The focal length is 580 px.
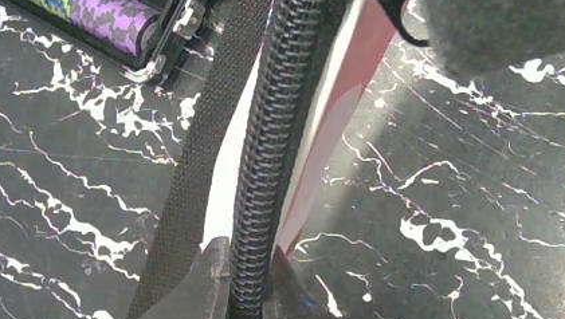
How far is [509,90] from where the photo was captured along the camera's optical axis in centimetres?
39.3

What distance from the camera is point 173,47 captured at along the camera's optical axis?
0.440m

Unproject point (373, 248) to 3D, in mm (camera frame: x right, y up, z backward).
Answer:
(63, -63, -408)

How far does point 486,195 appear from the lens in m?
0.391

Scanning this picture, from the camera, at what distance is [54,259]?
0.477 m

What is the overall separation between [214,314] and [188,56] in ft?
1.268

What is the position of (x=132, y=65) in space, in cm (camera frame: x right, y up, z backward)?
(-11.4, 7.1, -43.9)

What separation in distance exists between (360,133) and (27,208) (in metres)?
0.290

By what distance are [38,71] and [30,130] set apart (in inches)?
2.04

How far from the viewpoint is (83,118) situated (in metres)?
0.481

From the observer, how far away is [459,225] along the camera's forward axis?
39.4cm

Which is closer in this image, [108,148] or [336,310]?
[336,310]

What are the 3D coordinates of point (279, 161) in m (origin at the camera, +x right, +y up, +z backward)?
(-0.001, 0.000, -0.100)

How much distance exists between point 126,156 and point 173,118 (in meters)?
0.050

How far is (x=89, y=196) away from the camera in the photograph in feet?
1.551

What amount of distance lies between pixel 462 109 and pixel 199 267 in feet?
1.045

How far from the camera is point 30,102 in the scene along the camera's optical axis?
498 mm

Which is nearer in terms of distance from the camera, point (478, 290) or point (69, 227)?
point (478, 290)

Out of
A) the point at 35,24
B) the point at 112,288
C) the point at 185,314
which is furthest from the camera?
the point at 35,24

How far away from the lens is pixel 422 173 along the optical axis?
404 millimetres

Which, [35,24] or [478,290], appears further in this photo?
[35,24]

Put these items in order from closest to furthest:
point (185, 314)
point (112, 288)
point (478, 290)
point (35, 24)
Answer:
point (185, 314)
point (478, 290)
point (112, 288)
point (35, 24)

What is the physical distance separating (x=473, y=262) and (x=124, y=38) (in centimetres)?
29.2
